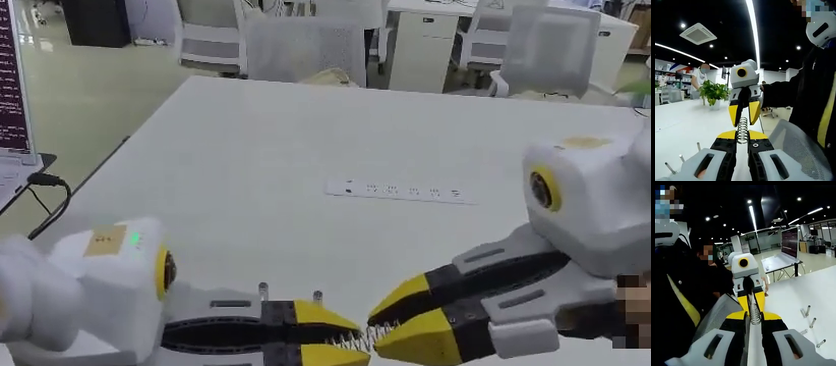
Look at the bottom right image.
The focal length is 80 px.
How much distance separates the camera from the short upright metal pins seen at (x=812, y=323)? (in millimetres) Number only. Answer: 173
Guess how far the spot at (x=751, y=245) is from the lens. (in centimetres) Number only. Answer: 571.4
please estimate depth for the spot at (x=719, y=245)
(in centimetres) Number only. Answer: 547.6
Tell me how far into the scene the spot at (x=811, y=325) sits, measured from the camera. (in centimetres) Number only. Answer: 17.8
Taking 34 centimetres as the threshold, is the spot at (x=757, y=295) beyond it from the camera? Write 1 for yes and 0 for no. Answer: 0
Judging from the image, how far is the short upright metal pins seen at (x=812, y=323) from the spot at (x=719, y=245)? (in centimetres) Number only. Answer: 621.1
